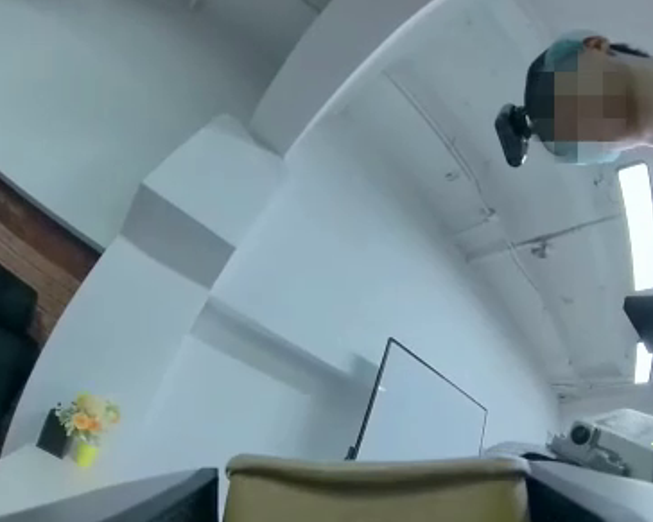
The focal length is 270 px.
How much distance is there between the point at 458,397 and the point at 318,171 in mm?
1643

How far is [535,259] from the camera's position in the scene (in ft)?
7.14

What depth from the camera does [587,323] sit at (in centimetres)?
231.4

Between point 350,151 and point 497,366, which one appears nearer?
point 350,151

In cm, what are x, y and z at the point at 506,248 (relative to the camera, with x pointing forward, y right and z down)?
(208.4, 153.8, -18.0)

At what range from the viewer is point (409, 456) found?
1.07 meters

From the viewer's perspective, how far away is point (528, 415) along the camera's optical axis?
2.36 metres

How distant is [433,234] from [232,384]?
183.0 cm

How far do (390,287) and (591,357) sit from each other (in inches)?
140.84

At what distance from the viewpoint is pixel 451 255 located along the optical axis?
2.21 meters

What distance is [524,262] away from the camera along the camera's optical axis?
7.066 feet

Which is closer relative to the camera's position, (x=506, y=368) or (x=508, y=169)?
(x=508, y=169)

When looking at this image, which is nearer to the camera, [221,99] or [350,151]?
[221,99]

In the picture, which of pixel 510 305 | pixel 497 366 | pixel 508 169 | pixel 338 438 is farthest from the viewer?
pixel 510 305

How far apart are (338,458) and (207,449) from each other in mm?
686

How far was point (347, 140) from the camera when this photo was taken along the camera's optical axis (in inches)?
74.74

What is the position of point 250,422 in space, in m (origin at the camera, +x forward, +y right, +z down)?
(1.058, -0.364, 0.698)

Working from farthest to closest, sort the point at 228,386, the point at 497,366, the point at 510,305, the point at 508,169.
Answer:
the point at 510,305 > the point at 497,366 > the point at 508,169 > the point at 228,386

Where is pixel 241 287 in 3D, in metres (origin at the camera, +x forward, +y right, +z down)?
(1.129, -0.356, 0.103)

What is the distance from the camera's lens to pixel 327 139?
70.08 inches

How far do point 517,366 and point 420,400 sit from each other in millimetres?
2114

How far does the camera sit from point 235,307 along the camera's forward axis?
108.4 cm

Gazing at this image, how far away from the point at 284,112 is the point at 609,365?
15.802 ft
